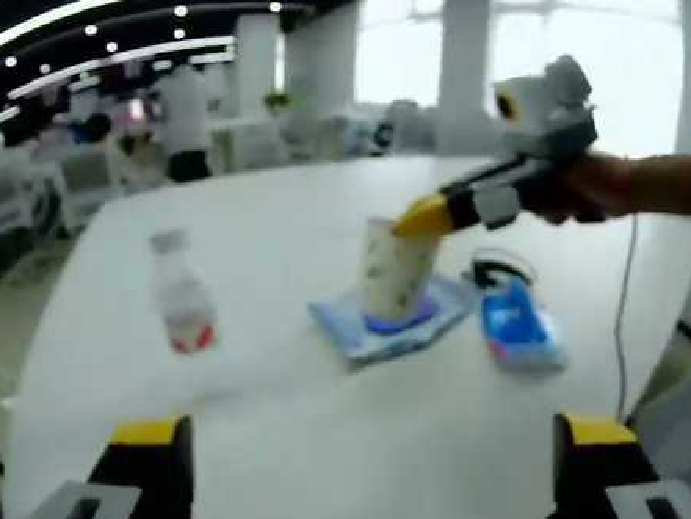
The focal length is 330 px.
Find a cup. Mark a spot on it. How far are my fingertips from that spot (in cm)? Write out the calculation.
Where the fingertips would meet: pixel (360, 408), depth ≈ 12.4 cm
Cup: pixel (398, 264), depth ≈ 25.9 cm
Forward = object depth − fingertip depth = 25.9 − 12.4 = 13.5 cm
Right of the fingertips ≈ 2.7 cm
Down from the fingertips ≈ -6.3 cm
Total distance = √(forward² + right² + down²) = √(13.5² + 2.7² + (-6.3)²) = 15.1 cm
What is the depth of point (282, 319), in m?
0.417
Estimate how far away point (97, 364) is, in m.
0.306
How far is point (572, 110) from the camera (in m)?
0.184
